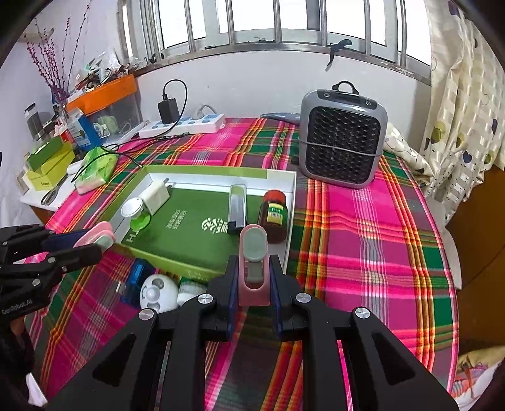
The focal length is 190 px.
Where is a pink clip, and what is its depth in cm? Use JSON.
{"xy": [249, 297], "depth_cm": 10.3}
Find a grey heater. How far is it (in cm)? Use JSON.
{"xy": [342, 127], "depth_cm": 20.1}
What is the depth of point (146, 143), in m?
0.447
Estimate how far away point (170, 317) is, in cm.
7.0
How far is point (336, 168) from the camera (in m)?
0.239
